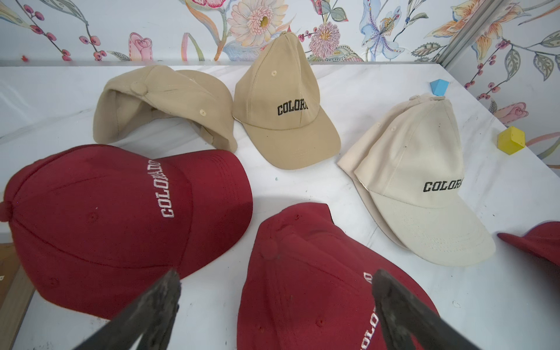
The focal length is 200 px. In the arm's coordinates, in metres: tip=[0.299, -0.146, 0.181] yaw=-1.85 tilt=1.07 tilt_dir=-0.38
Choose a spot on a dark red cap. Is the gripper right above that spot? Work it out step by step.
Dark red cap: at (115, 216)
Where the gripper would land: (260, 294)
Offset right in the image: about -0.136 m
Offset up in the image: about 0.058 m
Image right, in the arm's axes = (cos(yaw), sin(yaw)) = (cos(-1.85), sin(-1.85)) = (-0.276, -0.961)
Image up, in the arm's axes = (-sin(yaw), cos(yaw)) = (0.961, -0.276)
Move = offset right * image right + offset up * image up = -0.136 * (-0.276, -0.961) + 0.058 * (0.961, -0.276) = (0.093, 0.115) m
New position = tip + move = (0.299, -0.146) + (0.093, 0.115) = (0.392, -0.031) m
Length of the move = sqrt(0.093^2 + 0.115^2) = 0.148 m
Lined up (within 0.02 m)? 0.148 >= 0.02, so no
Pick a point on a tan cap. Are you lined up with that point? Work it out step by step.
Tan cap: at (290, 129)
Where the gripper would land: (260, 294)
Offset right in the image: about 0.049 m
Offset up in the image: about 0.245 m
Image right, in the arm's axes = (cos(yaw), sin(yaw)) = (cos(-1.85), sin(-1.85)) = (-0.276, -0.961)
Image up, in the arm's axes = (-sin(yaw), cos(yaw)) = (0.961, -0.276)
Move = offset right * image right + offset up * image up = 0.049 * (-0.276, -0.961) + 0.245 * (0.961, -0.276) = (0.222, -0.115) m
New position = tip + move = (0.299, -0.146) + (0.222, -0.115) = (0.521, -0.261) m
Length of the move = sqrt(0.222^2 + (-0.115)^2) = 0.250 m
Lined up (within 0.02 m)? 0.250 >= 0.02, so no
